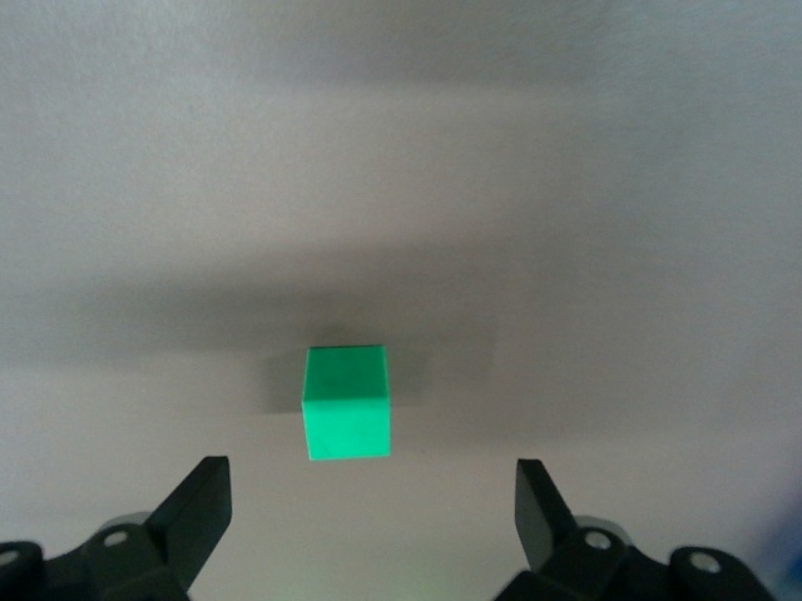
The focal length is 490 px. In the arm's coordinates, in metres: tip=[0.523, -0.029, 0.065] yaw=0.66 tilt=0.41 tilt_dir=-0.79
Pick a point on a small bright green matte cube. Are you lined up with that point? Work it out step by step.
Small bright green matte cube: pixel (347, 403)
Where the gripper would land: (374, 436)
Error right in the image ≈ -0.009 m
Error up in the image ≈ 0.017 m
Image right, in the arm's axes = (cos(yaw), sin(yaw)) = (cos(0.66), sin(0.66)) = (0.790, 0.613)
Image up, in the arm's axes = (-sin(yaw), cos(yaw)) = (-0.613, 0.790)
Move = error right · image right + error up · image up = -0.009 · (0.790, 0.613) + 0.017 · (-0.613, 0.790) = (-0.018, 0.008) m
New position = tip + move = (0.523, -0.029) + (-0.018, 0.008) = (0.505, -0.021) m
Length of the move = √((-0.018)² + 0.008²) = 0.01970 m
Lined up (within 0.02 m)? 0.01970 < 0.02, so yes
